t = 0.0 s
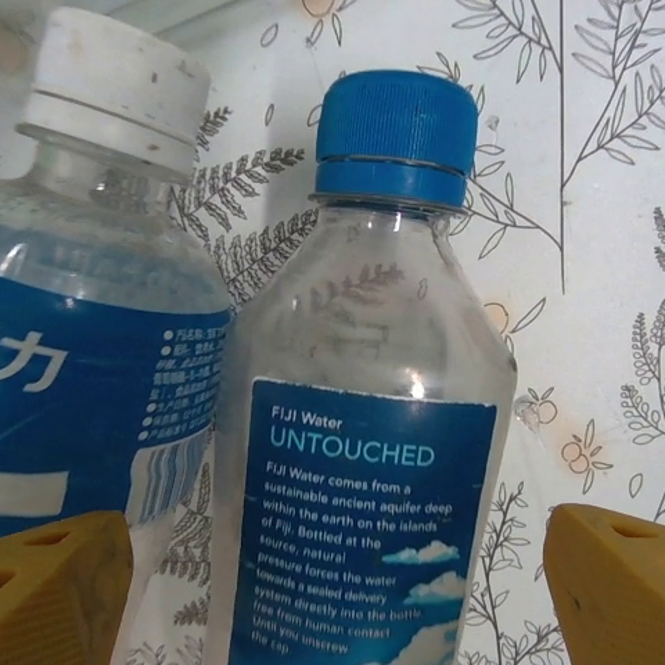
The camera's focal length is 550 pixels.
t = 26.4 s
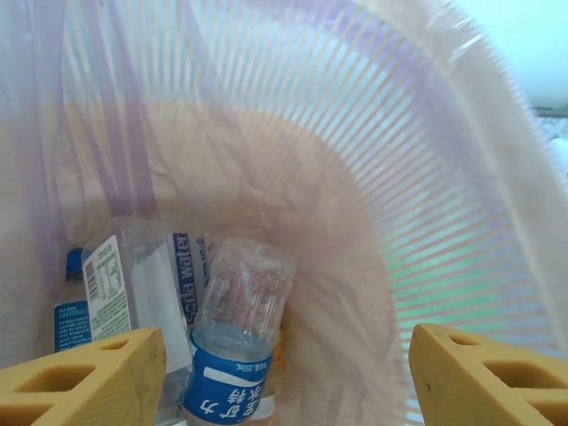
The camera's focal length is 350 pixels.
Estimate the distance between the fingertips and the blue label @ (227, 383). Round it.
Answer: The gap between the jaw tips and the blue label @ (227, 383) is about 0.17 m.
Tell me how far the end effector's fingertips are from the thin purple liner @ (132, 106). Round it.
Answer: Measured from the fingertips, the thin purple liner @ (132, 106) is 0.18 m away.
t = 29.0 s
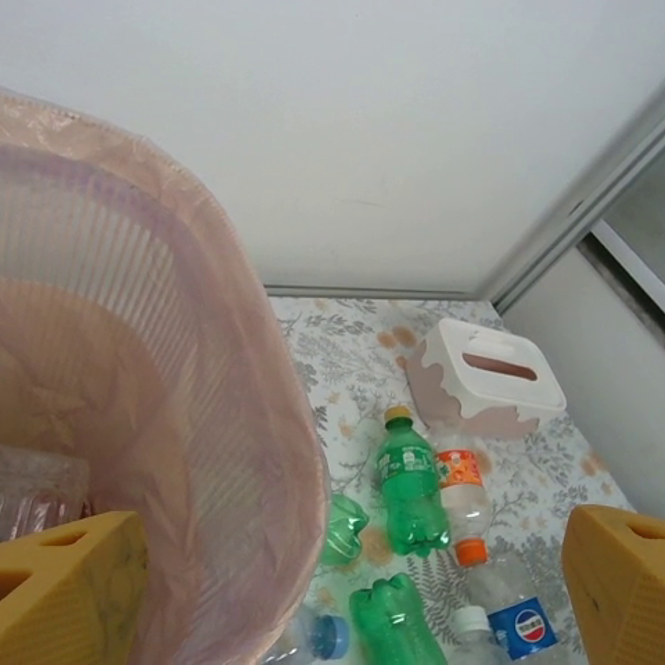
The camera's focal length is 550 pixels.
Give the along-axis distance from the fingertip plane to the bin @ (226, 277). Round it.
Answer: Projected onto the approach axis, the distance from the fingertips to the bin @ (226, 277) comes to 0.16 m.
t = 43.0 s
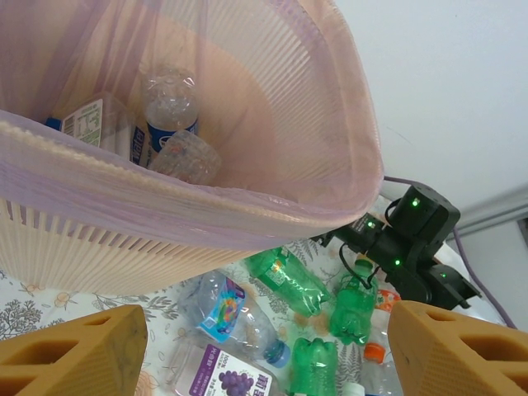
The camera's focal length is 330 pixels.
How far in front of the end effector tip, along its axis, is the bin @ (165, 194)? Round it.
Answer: The gripper's remaining advance to be level with the bin @ (165, 194) is 0.03 m.
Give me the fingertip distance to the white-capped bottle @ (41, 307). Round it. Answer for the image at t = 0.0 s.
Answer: The gap between the jaw tips and the white-capped bottle @ (41, 307) is about 0.06 m.
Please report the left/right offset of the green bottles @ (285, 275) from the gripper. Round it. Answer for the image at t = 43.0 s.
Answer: For the fingers to line up with the green bottles @ (285, 275), the hand should shift 0.03 m right.
